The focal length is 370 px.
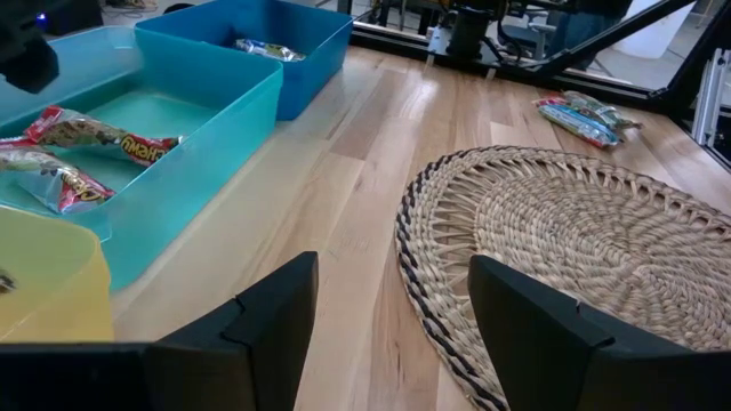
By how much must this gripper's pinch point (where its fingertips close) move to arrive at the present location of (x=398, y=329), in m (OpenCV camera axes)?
(0.008, 0.054, 0.114)

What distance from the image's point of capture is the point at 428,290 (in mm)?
244

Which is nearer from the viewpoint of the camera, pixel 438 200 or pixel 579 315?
pixel 579 315

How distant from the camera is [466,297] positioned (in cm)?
24.4

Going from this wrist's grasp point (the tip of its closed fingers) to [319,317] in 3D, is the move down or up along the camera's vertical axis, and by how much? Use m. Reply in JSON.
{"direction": "down", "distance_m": 0.046}

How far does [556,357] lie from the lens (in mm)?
67

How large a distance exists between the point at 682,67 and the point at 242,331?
2.584 feet

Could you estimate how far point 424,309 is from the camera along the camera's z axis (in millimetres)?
232

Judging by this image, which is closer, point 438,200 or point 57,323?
point 57,323

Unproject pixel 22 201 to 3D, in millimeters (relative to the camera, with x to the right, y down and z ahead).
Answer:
(-241, -5, 255)

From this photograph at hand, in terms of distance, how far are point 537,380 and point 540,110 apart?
1.791 ft

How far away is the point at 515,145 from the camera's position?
44.6 centimetres

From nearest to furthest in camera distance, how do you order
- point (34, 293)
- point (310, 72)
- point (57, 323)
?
point (57, 323) < point (34, 293) < point (310, 72)

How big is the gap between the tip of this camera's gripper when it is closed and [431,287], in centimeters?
14.4

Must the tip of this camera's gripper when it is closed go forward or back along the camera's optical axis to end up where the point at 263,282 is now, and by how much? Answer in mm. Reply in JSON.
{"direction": "back", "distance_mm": 26}

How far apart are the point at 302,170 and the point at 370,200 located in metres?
0.072

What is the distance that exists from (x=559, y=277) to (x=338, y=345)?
172 mm

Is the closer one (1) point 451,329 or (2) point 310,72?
(1) point 451,329

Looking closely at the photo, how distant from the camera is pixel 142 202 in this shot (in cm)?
21.0

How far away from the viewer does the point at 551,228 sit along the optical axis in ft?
1.047

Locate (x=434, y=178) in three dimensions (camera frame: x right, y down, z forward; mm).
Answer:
(63, -29, 353)

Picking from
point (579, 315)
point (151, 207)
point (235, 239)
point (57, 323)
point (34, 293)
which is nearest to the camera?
point (579, 315)

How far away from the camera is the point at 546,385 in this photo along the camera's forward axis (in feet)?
0.231

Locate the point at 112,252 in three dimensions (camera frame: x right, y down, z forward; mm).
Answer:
(-139, 24, 199)

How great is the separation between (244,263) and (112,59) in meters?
0.294

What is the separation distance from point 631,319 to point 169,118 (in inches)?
17.20

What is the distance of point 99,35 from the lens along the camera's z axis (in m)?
0.359
